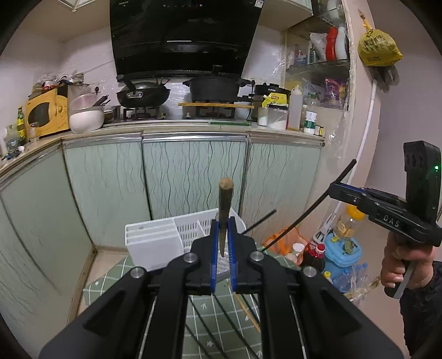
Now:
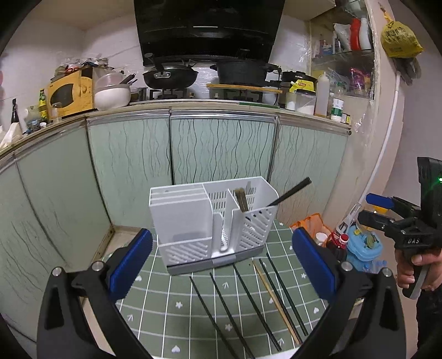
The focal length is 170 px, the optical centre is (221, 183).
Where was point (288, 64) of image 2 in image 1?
[262, 76]
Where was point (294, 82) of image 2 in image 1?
[267, 95]
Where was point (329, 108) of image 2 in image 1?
[302, 121]
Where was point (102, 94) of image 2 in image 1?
[76, 117]
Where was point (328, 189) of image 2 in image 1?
[303, 200]
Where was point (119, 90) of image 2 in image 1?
[92, 113]
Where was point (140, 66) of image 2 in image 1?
[115, 82]
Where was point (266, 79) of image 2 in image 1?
[239, 95]
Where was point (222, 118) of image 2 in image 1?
[193, 139]
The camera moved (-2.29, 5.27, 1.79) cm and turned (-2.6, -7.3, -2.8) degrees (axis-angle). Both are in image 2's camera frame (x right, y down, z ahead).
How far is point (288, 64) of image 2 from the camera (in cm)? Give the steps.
In image 1: (262, 76)
Lens distortion: too large to triangulate
Depth by eye ≈ 99.1 cm
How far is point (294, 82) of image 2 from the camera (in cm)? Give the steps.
In image 1: (267, 95)
Lens distortion: too large to triangulate
Depth by eye ≈ 82.8 cm
